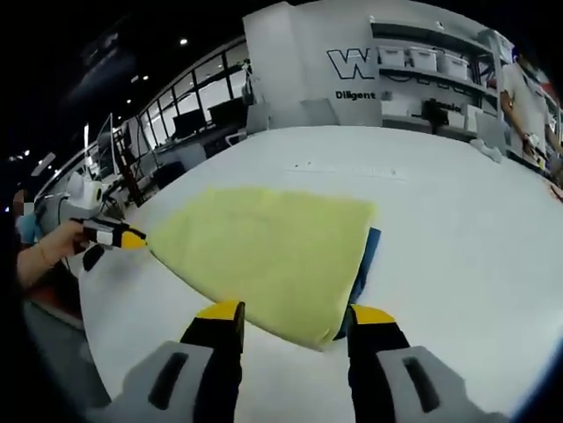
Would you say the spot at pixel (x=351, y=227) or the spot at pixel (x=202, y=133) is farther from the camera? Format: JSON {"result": "spot at pixel (x=202, y=133)"}
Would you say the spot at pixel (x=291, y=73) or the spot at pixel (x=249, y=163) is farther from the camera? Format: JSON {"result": "spot at pixel (x=291, y=73)"}
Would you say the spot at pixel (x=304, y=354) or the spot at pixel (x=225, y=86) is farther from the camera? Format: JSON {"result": "spot at pixel (x=225, y=86)"}
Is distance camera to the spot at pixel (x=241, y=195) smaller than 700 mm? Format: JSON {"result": true}
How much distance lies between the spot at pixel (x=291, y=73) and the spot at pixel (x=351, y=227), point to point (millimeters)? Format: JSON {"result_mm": 2550}
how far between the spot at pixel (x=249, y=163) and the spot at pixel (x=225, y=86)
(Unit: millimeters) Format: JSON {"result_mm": 3576}
